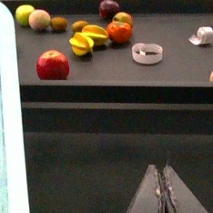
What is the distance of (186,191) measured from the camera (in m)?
0.084

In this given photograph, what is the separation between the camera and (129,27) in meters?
1.232

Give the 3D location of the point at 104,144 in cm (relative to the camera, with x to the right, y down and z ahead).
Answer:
(-0.4, 8.3, 80.4)

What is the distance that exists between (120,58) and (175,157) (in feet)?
1.555

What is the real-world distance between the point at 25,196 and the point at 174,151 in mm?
505

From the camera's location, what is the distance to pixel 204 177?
707mm

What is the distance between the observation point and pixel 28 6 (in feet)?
4.657

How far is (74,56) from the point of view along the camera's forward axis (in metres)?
1.169

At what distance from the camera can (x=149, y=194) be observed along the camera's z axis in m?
0.084

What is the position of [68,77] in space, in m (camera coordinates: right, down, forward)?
(-0.109, -0.084, 1.061)

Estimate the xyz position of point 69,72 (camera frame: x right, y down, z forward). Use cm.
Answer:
(-10.9, -10.2, 108.6)

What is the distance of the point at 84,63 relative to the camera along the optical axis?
3.711ft

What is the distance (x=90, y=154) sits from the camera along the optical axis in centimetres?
77.9

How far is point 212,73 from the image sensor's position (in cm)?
98.3
